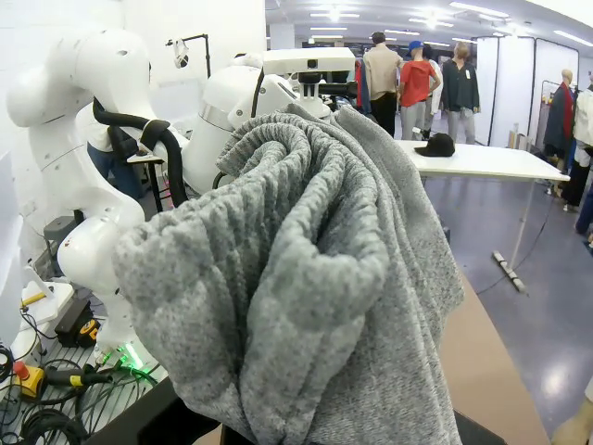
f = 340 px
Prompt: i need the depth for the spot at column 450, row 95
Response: 12.2 feet

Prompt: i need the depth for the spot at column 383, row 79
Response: 11.9 feet

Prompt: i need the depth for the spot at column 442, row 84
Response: 11.8 feet

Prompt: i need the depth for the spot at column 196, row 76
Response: 7.5 feet

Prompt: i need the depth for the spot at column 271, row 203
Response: 0.3 feet

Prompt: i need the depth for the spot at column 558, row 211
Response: 9.8 feet

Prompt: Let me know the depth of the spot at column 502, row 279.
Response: 6.8 feet

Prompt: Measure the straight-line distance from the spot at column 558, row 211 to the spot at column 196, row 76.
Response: 12.7 feet

